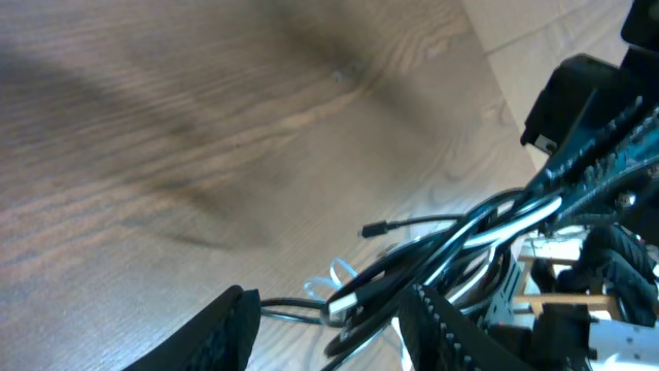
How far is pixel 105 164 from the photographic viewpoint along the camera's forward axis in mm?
265

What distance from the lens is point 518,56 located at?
0.79 metres

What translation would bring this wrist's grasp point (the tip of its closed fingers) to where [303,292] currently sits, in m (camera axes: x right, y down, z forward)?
(-0.030, 0.079, 0.260)

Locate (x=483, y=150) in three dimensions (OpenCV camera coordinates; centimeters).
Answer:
(31.9, -7.4, 70.3)

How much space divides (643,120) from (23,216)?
37.0 cm

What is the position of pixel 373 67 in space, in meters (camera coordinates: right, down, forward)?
(0.064, -0.183, 0.518)

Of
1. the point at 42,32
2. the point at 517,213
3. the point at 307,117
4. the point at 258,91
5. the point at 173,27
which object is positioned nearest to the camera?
the point at 517,213

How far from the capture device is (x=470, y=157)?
65.7 cm

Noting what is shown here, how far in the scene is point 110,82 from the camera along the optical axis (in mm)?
280

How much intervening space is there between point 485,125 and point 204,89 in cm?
62.0

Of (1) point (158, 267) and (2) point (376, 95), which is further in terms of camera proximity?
(2) point (376, 95)

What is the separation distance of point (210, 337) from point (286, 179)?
313 mm

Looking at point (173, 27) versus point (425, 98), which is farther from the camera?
point (425, 98)

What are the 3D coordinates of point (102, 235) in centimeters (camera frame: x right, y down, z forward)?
(-17.6, 3.8, 25.4)

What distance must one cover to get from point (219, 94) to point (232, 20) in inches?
3.75

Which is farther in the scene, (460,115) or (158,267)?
(460,115)

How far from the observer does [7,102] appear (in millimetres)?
235

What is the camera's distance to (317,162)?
1.334ft

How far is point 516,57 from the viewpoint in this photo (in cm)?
79.4

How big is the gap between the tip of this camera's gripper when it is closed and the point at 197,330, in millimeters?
40

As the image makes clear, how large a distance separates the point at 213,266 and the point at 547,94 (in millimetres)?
287

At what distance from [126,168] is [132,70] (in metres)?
0.09

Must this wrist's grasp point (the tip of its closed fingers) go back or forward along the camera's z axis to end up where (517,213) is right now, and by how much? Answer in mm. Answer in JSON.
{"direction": "forward", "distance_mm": 44}

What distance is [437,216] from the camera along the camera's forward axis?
1.748 ft

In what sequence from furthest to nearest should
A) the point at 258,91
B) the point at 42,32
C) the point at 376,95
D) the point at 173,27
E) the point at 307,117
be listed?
the point at 376,95
the point at 307,117
the point at 258,91
the point at 173,27
the point at 42,32

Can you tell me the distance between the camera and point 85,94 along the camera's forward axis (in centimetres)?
26.6

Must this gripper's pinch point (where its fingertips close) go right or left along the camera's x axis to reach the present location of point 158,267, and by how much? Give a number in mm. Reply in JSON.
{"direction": "left", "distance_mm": 142}
